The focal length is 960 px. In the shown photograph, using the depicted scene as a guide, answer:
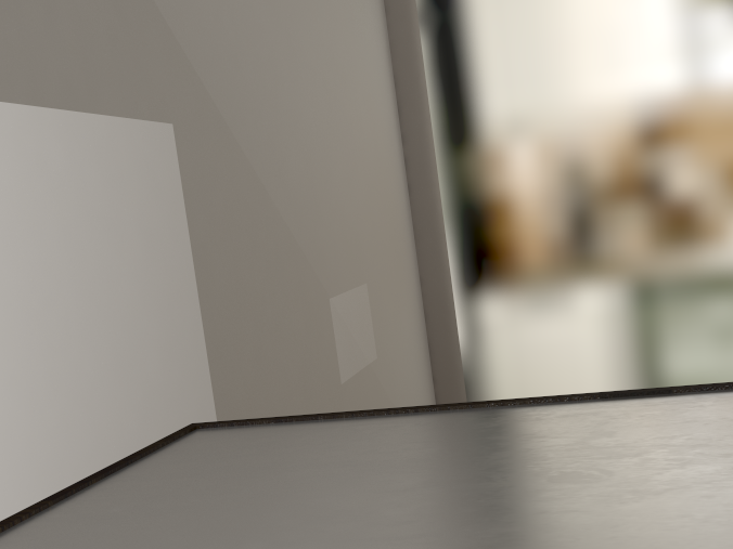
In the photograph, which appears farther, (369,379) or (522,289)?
(522,289)

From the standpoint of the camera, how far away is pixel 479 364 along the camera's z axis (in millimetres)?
4504

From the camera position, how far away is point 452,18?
4407 millimetres

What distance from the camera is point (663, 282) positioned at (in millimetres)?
4246

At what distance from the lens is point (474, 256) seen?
176 inches

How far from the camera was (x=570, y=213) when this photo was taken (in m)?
4.33

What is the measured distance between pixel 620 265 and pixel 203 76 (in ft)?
7.91

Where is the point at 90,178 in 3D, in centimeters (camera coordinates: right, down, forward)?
(-56, -20, 195)

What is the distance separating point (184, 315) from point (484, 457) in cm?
153

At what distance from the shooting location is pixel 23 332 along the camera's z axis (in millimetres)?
1690

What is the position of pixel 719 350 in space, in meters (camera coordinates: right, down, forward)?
(1.55, 0.33, 4.20)

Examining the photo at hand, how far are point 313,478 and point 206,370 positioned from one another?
5.07 feet

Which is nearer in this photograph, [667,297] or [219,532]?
[219,532]

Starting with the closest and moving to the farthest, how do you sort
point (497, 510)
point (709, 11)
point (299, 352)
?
point (497, 510)
point (299, 352)
point (709, 11)

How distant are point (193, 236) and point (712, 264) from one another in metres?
2.66

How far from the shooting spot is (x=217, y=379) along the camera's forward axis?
2.40 meters

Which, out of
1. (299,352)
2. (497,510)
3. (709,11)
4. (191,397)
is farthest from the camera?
(709,11)

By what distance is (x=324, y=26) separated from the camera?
11.7ft

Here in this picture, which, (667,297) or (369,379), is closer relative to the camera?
(369,379)

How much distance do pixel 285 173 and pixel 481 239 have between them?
1.65 meters

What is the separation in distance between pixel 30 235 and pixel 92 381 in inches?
12.5

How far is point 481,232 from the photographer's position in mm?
4452

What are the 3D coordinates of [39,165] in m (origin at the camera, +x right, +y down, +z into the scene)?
(-0.61, -0.20, 1.79)
